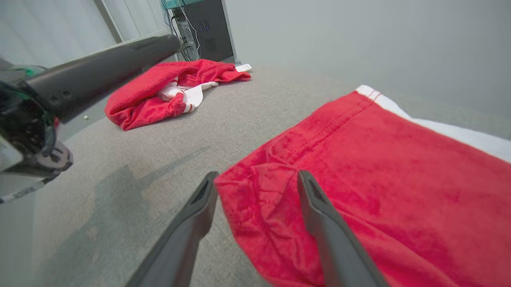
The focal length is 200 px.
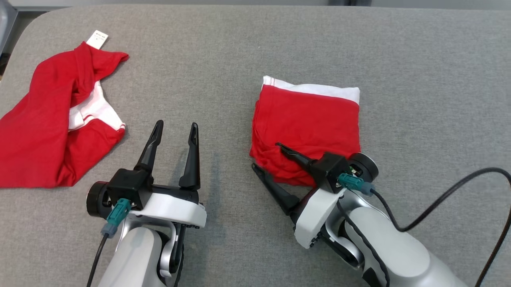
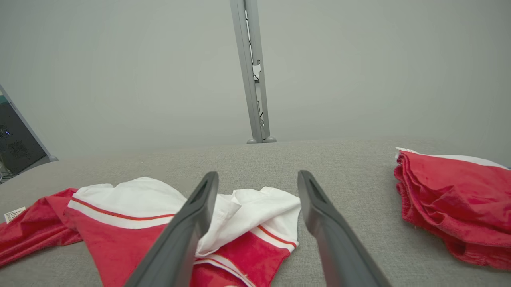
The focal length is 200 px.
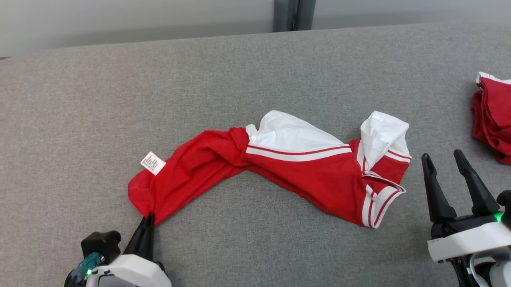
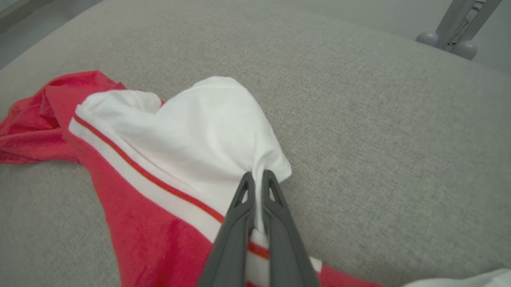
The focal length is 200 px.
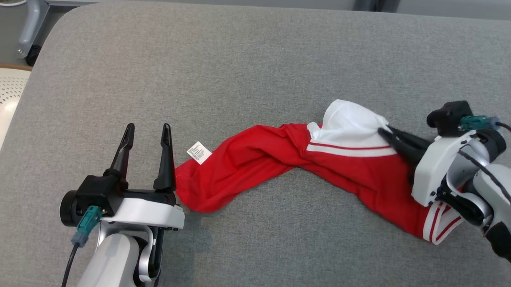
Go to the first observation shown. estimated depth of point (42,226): 21 centimeters
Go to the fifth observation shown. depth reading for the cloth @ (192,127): 12 centimeters
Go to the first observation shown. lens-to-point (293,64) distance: 73 centimeters
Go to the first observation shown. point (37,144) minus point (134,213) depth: -9 centimeters
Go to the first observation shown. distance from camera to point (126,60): 11 centimeters
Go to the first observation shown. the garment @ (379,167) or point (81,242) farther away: point (81,242)
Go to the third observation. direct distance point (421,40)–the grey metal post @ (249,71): 49 centimeters
